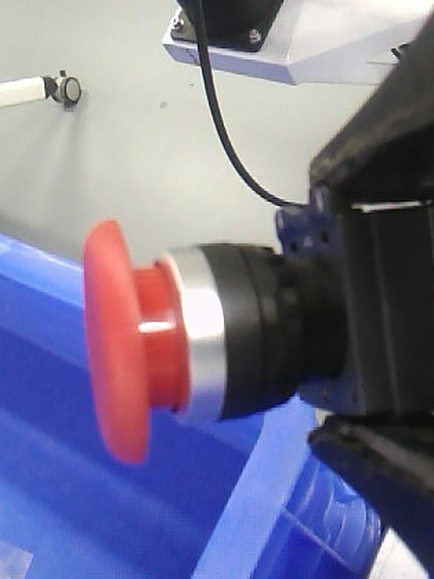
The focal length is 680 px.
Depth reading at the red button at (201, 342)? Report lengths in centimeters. ~9.7 cm
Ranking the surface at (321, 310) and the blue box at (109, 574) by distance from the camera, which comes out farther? The blue box at (109, 574)
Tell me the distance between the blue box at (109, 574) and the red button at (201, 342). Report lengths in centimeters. ~27.9 cm
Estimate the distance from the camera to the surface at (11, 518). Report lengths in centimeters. ~37.3 cm
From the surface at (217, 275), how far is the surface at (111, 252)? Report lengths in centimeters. ~1.6 cm
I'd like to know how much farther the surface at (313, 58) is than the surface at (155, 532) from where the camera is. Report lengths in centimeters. ~6.0 cm
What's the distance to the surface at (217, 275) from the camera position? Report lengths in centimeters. ~10.1 cm
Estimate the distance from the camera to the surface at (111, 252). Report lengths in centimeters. ~10.0 cm
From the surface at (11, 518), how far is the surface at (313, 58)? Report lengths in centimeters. ~31.1 cm
